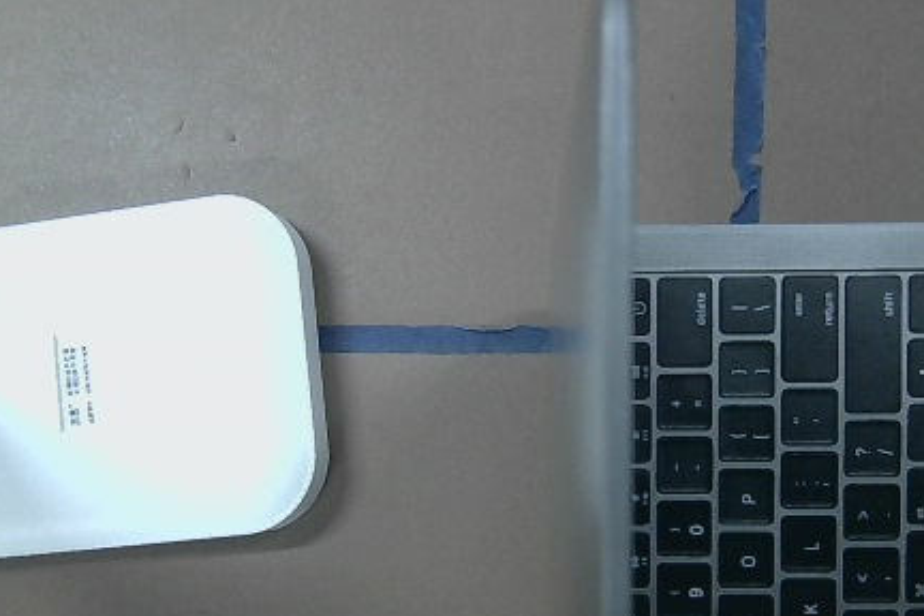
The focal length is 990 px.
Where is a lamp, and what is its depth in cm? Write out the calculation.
Location: (99, 373)
Edge pixels: (53, 222), (83, 550)
Size in pixels = sqrt((83 - 53)^2 + (550 - 222)^2) = 329 px
True size: about 12.1 cm
Depth = focal length * true size / size in pixels = 990 * 12.1 / 329 = 36.4 cm
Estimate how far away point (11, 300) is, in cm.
36.5
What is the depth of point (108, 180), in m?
0.376
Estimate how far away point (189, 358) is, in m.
0.354
